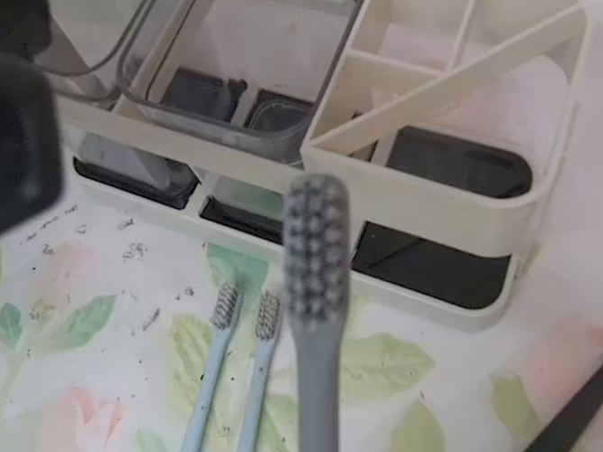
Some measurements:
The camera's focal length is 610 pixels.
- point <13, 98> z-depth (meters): 0.061
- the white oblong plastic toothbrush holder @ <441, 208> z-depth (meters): 0.179
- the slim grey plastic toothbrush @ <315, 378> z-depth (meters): 0.090
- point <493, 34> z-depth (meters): 0.208
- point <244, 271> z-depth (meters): 0.297
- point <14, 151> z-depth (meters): 0.063
